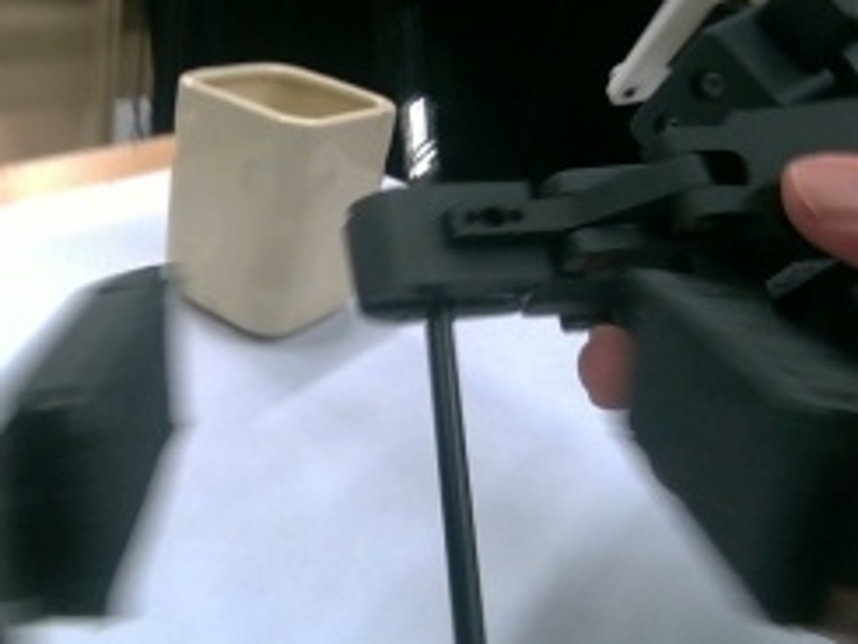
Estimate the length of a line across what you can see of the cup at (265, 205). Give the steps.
True span ~ 13.3 cm
Opposite edges: (241, 328), (293, 67)
Span in the image = sqrt((293 - 241)**2 + (328 - 67)**2) = 266 px
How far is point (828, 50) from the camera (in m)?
0.171
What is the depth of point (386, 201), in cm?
15.8
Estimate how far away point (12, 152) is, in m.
1.720
